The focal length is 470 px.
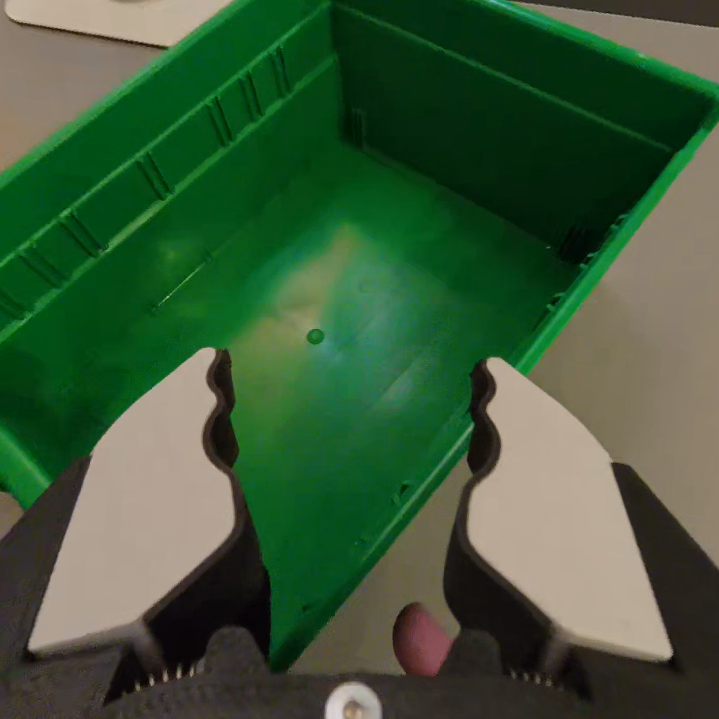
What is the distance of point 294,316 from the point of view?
0.894ft

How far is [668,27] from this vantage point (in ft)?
1.172

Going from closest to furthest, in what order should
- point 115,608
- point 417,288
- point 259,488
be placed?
point 115,608 → point 259,488 → point 417,288

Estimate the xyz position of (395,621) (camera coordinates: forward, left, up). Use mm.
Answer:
(202, -16, -118)

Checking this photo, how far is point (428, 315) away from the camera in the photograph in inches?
10.49

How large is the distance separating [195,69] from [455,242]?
161mm

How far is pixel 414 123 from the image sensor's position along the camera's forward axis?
0.286 metres

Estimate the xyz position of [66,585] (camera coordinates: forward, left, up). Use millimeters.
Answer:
(63, 41, -32)

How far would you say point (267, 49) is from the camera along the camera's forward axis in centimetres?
25.5

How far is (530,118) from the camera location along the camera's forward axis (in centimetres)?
23.7

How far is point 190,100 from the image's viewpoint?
0.781 feet

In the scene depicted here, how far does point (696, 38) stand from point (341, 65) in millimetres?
258

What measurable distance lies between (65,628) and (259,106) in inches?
10.65

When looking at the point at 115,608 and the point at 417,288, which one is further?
the point at 417,288

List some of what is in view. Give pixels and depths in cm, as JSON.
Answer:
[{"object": "dark tape strip", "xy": [641, 2], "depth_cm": 37.1}]

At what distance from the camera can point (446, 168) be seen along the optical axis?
0.293m
